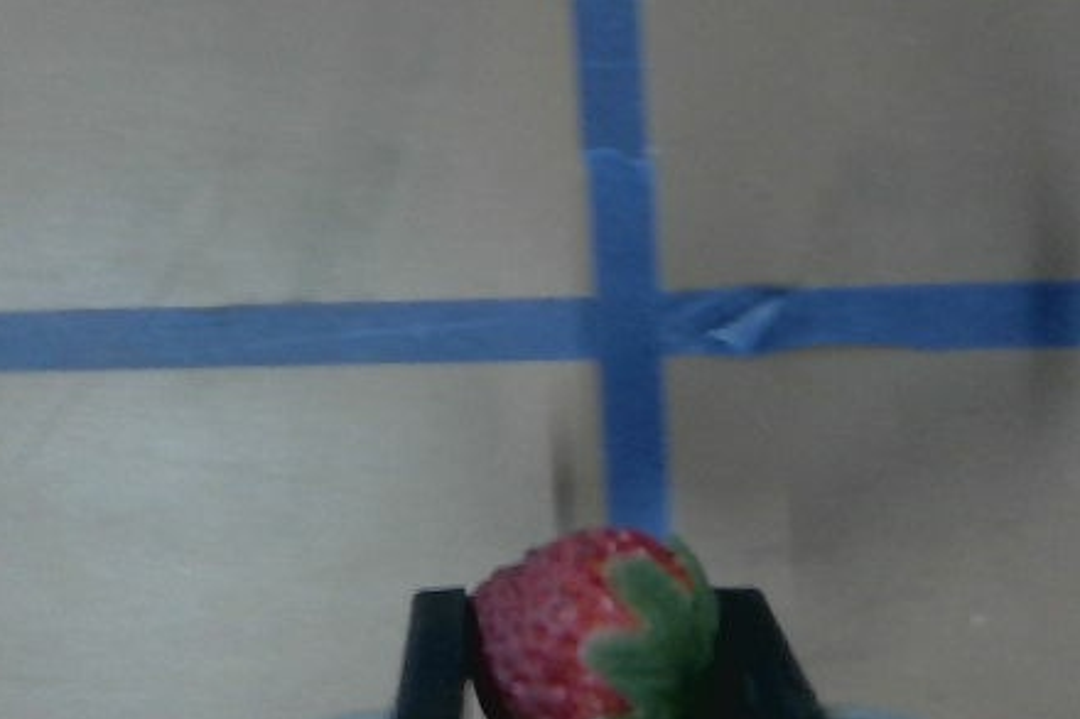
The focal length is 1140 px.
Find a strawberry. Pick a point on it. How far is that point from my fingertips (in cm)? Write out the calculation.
Where the fingertips would meet: at (588, 662), depth ≈ 16.0 cm
Strawberry: at (600, 626), depth ≈ 12.9 cm
Ahead = object depth − fingertip depth = 12.9 − 16.0 = -3.1 cm
Right of the fingertips ≈ -0.1 cm
Down from the fingertips ≈ -1.5 cm
Total distance = √(ahead² + right² + down²) = √((-3.1)² + (-0.1)² + (-1.5)²) = 3.4 cm
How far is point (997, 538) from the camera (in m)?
0.174
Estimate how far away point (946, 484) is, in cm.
17.3
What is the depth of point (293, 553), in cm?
18.6
